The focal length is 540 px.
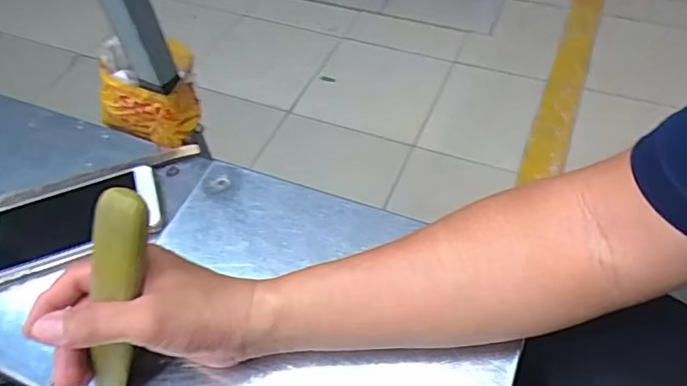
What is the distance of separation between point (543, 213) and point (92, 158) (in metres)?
0.41

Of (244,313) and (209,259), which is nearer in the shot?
(244,313)

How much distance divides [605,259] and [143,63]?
426 millimetres

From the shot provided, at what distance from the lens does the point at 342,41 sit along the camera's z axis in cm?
181.9

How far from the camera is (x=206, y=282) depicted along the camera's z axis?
356 millimetres

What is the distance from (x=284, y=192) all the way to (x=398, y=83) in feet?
4.18

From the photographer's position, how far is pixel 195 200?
47.9 cm

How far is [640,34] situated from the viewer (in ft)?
5.71

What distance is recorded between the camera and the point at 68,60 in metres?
1.70

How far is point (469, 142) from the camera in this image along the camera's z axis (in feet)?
4.90

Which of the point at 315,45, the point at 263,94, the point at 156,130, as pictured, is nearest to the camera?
the point at 156,130

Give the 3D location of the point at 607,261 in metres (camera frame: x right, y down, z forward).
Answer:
(0.157, 0.041, 0.319)

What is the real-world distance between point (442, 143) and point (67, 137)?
108.8 cm

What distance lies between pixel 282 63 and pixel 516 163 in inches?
32.59

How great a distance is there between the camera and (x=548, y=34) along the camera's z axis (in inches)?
73.77

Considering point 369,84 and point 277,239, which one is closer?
point 277,239

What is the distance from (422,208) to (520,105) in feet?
1.40

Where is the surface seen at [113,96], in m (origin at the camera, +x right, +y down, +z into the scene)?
(-0.235, -0.099, 0.556)

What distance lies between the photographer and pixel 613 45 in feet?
5.79

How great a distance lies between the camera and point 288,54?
182.8 cm

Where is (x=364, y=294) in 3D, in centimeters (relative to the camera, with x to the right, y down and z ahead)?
(1.4, 6.6, 35.1)

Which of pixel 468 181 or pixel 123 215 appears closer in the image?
pixel 123 215

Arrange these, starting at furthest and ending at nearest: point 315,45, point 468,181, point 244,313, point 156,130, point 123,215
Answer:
point 315,45 → point 468,181 → point 156,130 → point 244,313 → point 123,215
